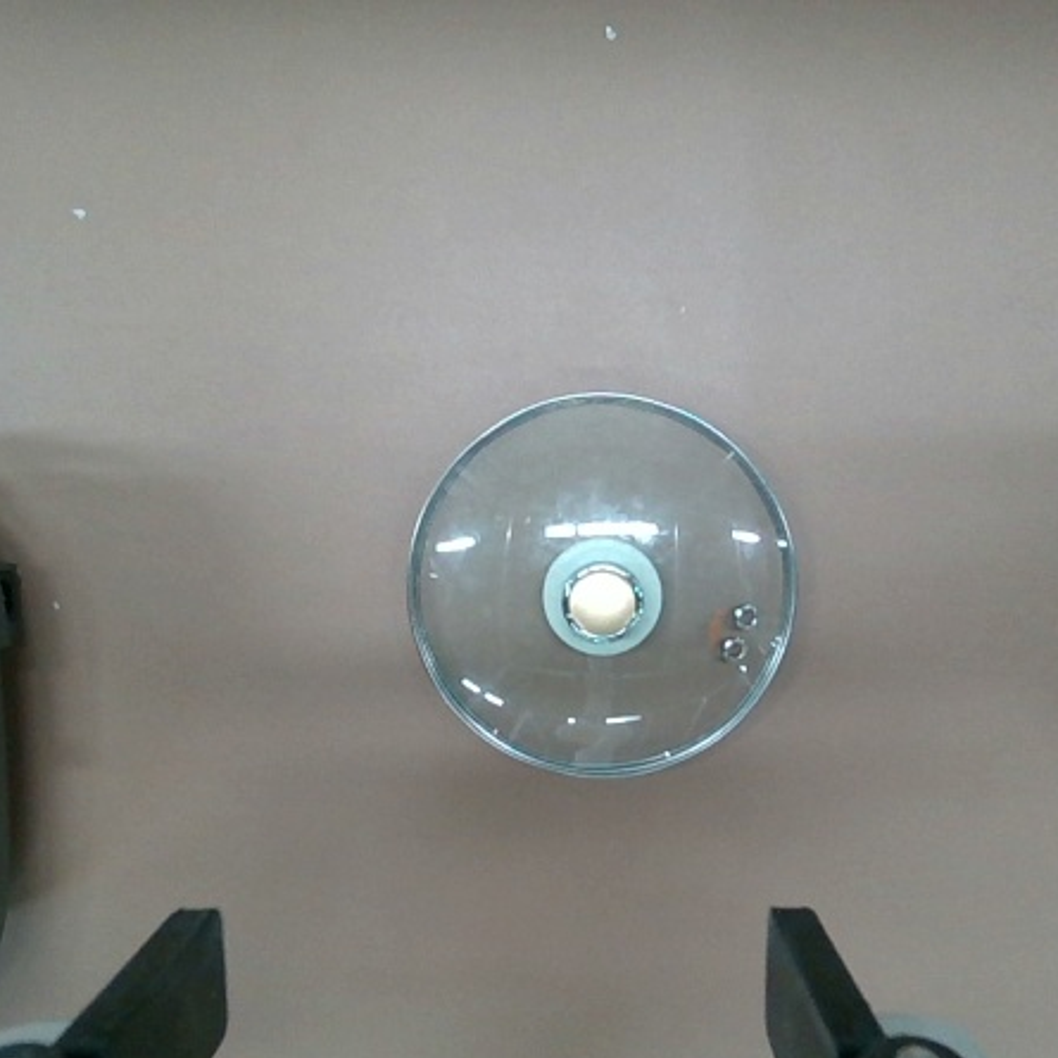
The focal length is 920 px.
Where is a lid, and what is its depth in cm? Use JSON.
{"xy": [602, 588], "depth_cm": 51.4}
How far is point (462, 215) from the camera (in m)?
0.544
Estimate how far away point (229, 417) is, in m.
0.566
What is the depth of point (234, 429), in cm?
56.7
